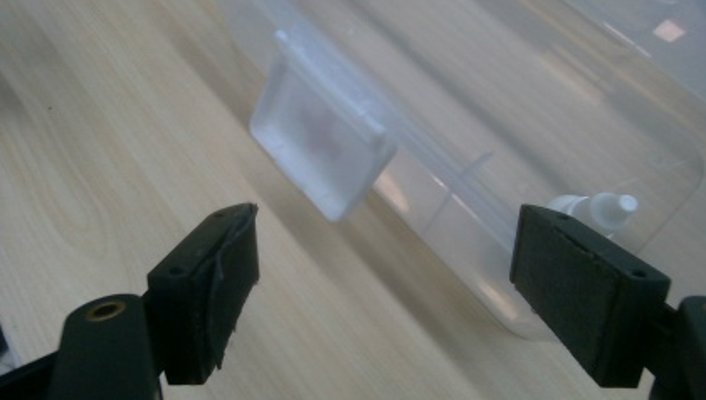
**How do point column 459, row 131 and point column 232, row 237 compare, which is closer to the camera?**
point column 232, row 237

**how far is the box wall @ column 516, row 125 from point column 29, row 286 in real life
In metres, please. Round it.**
roughly 0.32 m

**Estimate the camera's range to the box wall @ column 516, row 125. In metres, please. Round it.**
roughly 0.24 m

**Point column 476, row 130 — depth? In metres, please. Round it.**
roughly 0.24 m

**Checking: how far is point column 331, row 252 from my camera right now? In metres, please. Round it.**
roughly 0.22 m

